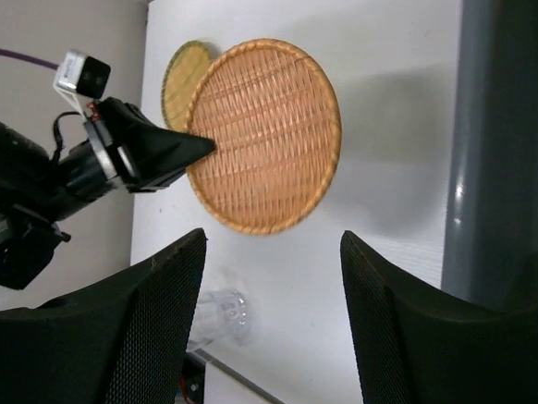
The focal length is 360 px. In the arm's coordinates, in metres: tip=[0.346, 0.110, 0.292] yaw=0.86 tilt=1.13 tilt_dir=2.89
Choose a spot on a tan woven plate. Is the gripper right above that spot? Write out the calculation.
Tan woven plate: at (264, 102)
Going straight down, the gripper lands at: (477, 226)
Error right in the image ≈ -0.131 m
Error up in the image ≈ 0.113 m
Image right, in the arm's axes = (cos(yaw), sin(yaw)) = (cos(0.86), sin(0.86)) = (0.652, 0.758)
Image up, in the arm's axes = (-sin(yaw), cos(yaw)) = (-0.758, 0.652)
Move = error right × image right + error up × image up = -0.131 × (0.652, 0.758) + 0.113 × (-0.758, 0.652) = (-0.171, -0.026) m
Target = tip + move = (0.346, 0.110) + (-0.171, -0.026) = (0.175, 0.084) m
Length of the move = √((-0.171)² + (-0.026)²) = 0.173 m
Lined up (within 0.02 m)? 0.173 ≥ 0.02, so no
